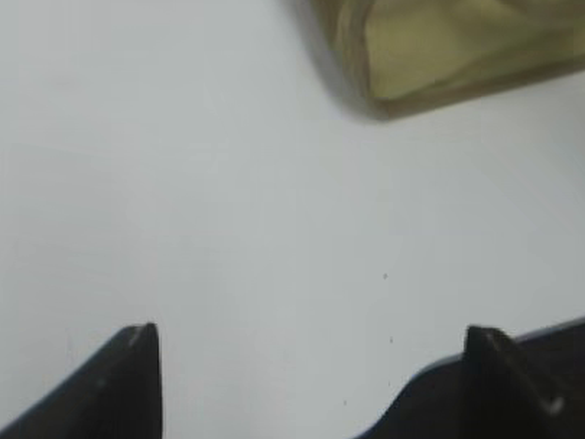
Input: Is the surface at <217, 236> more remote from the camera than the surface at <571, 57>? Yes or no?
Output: no
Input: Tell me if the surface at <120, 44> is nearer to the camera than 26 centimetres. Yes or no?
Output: no
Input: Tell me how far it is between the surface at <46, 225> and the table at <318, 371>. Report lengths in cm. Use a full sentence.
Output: The direct distance between the surface at <46, 225> and the table at <318, 371> works out to 17.2 centimetres.
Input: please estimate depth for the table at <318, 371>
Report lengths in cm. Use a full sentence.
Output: The distance between the lens and the table at <318, 371> is 37.3 centimetres.
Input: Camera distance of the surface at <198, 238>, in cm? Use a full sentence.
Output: Along the camera's viewing axis, the surface at <198, 238> is 40.4 centimetres out.
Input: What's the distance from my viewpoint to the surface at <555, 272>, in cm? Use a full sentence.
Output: The range from the camera to the surface at <555, 272> is 40.6 centimetres.
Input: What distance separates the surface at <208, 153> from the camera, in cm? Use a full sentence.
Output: The surface at <208, 153> lies at roughly 43.2 centimetres from the camera.
